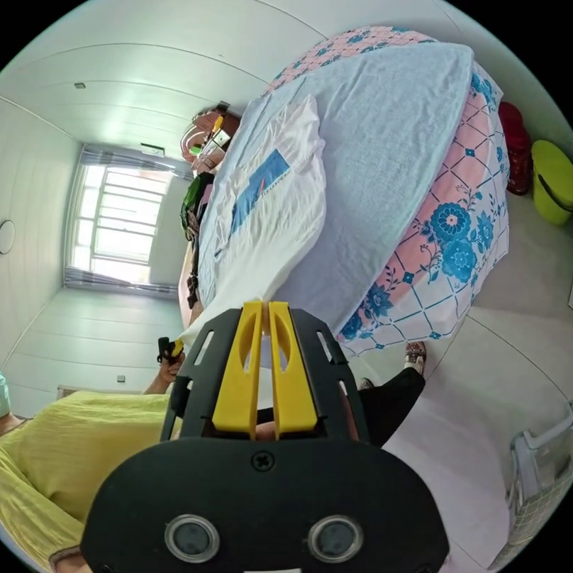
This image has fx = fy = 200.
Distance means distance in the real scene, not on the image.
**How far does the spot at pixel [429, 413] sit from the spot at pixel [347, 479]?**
My estimate is 123.7 cm.

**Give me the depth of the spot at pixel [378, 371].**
108.3 cm or so.

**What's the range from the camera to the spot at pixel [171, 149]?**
248.7 cm, roughly.

